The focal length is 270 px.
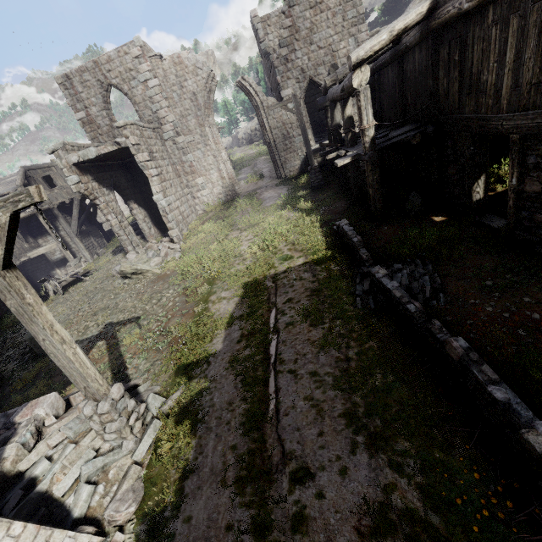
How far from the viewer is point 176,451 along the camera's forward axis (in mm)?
4762

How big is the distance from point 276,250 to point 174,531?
320 inches

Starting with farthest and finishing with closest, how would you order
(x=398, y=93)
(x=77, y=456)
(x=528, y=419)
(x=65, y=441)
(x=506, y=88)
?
(x=398, y=93) > (x=506, y=88) > (x=65, y=441) > (x=77, y=456) > (x=528, y=419)

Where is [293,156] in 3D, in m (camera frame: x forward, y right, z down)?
(19.34, 1.60, -8.19)

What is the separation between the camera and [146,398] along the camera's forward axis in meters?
6.03

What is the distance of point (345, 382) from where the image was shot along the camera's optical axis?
467 cm

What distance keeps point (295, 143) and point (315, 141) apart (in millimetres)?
2955

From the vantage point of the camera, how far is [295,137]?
18.8 m

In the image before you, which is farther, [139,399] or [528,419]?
[139,399]

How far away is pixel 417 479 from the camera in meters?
3.35

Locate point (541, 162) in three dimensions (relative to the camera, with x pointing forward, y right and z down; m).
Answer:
(5.31, 5.30, -2.13)

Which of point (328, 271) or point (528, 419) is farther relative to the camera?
point (328, 271)

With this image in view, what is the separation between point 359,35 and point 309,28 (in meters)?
3.11

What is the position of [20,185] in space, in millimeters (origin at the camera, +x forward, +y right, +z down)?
(19219, -17747, -6036)

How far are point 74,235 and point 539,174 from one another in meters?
28.1

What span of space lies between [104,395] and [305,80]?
19.9 meters

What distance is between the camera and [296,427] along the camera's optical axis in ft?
14.5

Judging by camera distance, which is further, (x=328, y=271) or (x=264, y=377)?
(x=328, y=271)

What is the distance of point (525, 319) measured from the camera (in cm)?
475

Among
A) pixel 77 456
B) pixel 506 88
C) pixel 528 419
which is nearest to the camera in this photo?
pixel 528 419

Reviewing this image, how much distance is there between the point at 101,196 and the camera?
15.1 metres

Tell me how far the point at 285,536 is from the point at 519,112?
8422 mm

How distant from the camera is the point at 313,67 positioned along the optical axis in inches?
679
